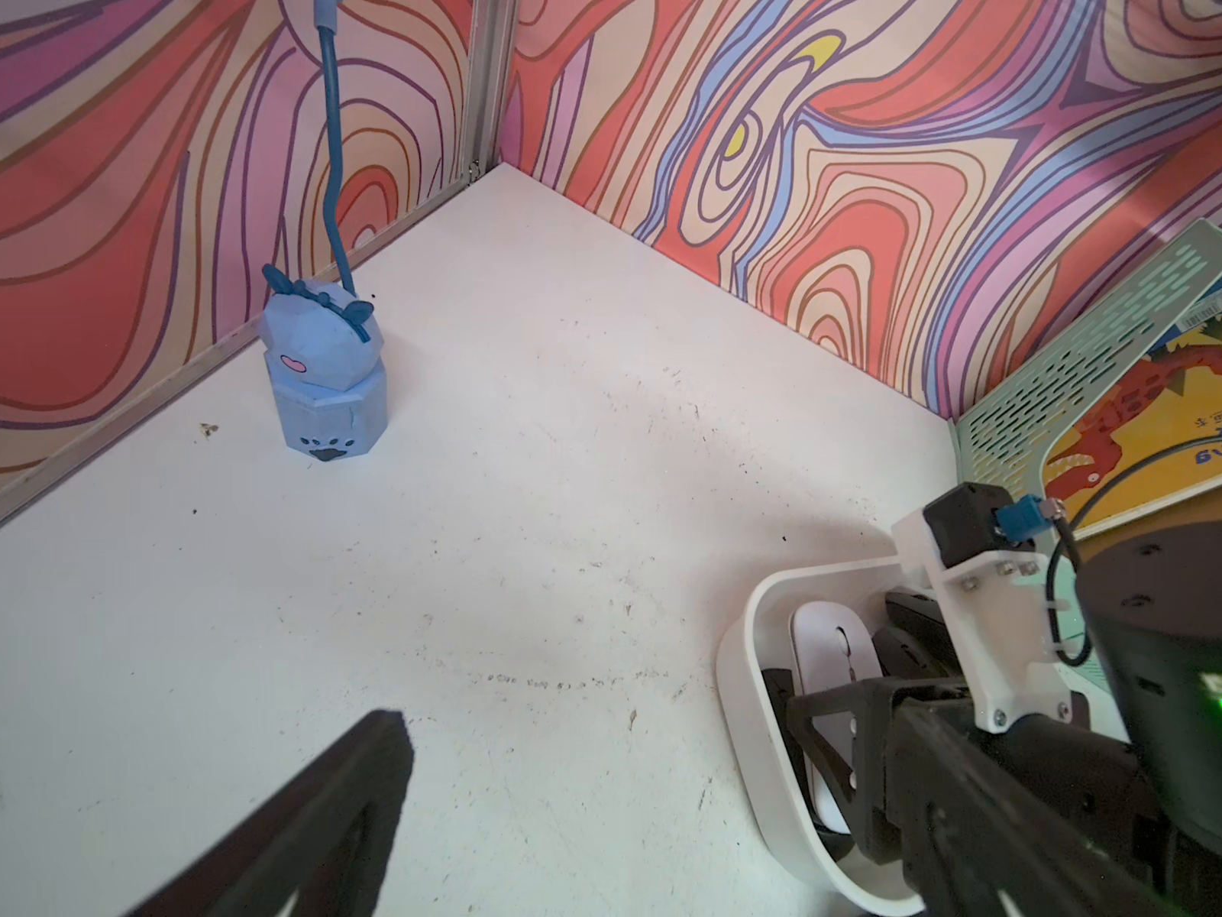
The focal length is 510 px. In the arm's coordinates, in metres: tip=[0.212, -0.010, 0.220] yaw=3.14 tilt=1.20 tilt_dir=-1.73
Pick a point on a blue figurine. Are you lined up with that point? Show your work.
Blue figurine: at (327, 380)
Going straight down, the gripper lands at: (479, 848)
Gap right in the picture ≈ -0.127 m
Gap up in the picture ≈ 0.184 m
Picture right, in the arm's axes = (cos(yaw), sin(yaw)) = (cos(3.14), sin(3.14)) = (-1.000, 0.002)
Picture up, in the arm's axes = (-sin(yaw), cos(yaw)) = (-0.002, -1.000)
Move = gap right * picture right + gap up * picture up = -0.127 * (-1.000, 0.002) + 0.184 * (-0.002, -1.000) = (0.127, -0.184) m
Goal = tip + move = (0.212, -0.010) + (0.127, -0.184) = (0.339, -0.194) m
Length of the move = sqrt(0.127^2 + (-0.184)^2) = 0.224 m
Lined up (within 0.02 m)? 0.224 >= 0.02, so no
